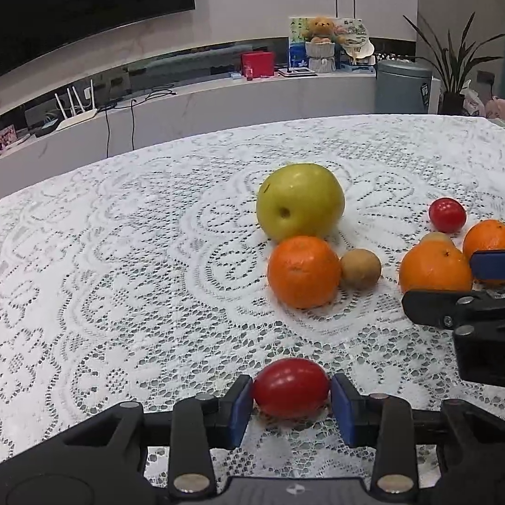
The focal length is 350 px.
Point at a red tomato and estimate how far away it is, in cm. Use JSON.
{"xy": [290, 388], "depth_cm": 14.1}
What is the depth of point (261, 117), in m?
1.373
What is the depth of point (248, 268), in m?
0.240
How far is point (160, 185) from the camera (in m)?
0.350
